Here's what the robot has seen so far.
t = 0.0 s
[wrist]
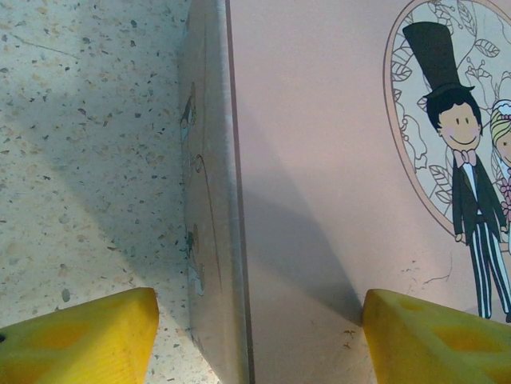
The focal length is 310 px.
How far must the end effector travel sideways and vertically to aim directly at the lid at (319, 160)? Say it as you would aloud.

Right: two centimetres; up: four centimetres.

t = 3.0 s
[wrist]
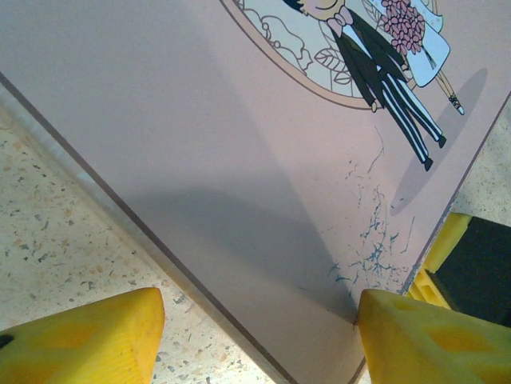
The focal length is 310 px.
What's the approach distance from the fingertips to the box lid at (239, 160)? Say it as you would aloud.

One centimetre.

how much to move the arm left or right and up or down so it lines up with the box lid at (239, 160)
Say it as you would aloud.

Left: one centimetre; up: four centimetres.

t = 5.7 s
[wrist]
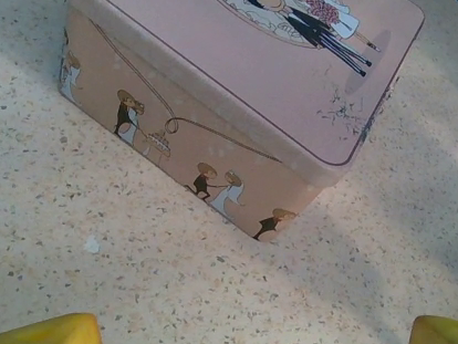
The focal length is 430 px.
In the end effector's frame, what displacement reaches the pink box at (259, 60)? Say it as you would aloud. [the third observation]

Right: zero centimetres; up: two centimetres; forward: seventeen centimetres.

